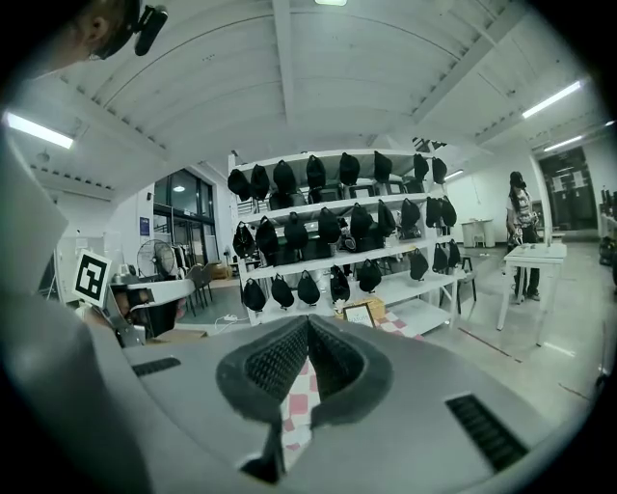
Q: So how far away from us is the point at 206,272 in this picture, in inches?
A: About 99.3 inches.
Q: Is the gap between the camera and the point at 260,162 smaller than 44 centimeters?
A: No.
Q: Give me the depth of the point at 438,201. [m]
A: About 0.986 meters.
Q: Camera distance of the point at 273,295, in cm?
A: About 94.3 centimeters.
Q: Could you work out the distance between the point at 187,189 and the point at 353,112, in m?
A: About 5.987 meters.
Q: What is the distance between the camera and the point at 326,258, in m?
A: About 1.229 meters.
